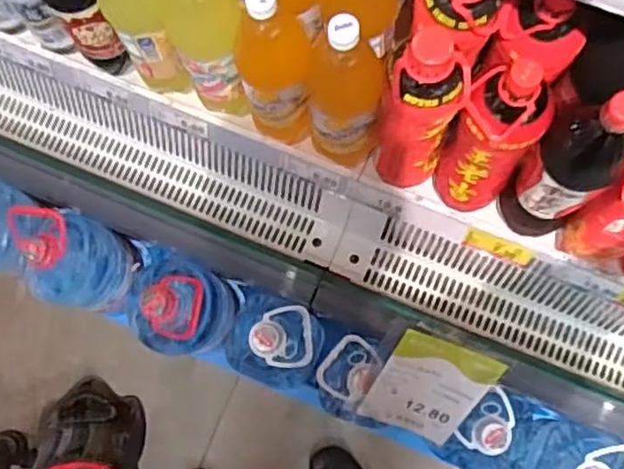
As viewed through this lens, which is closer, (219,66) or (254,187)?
(219,66)

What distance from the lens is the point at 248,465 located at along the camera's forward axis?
3.967 feet

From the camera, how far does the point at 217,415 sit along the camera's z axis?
4.115 feet

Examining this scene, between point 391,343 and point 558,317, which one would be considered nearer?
point 391,343

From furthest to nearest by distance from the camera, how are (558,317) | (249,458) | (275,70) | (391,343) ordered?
(249,458), (558,317), (391,343), (275,70)

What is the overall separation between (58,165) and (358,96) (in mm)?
606

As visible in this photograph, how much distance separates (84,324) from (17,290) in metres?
0.137

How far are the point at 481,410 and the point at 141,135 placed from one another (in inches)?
25.26

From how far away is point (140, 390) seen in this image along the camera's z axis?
1275 millimetres

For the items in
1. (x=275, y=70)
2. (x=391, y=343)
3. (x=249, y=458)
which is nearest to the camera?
(x=275, y=70)

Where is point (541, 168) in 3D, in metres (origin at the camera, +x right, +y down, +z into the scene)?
(0.246, -0.068, 0.743)

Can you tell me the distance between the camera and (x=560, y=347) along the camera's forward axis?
100.8 cm

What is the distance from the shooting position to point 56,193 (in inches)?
45.63

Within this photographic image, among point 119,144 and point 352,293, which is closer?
point 352,293

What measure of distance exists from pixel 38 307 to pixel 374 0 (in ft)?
2.764

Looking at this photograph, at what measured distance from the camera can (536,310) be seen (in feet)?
3.287

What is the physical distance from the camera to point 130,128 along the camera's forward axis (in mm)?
1034

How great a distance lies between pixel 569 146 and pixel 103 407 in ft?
1.678

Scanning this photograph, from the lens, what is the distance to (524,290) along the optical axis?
1.007 meters

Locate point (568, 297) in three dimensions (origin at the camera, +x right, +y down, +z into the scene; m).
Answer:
(0.372, 0.094, 0.984)

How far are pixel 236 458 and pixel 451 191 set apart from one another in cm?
67.3

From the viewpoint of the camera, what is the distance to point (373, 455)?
3.962ft

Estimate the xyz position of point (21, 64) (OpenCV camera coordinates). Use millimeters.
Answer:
(-415, -240, 995)
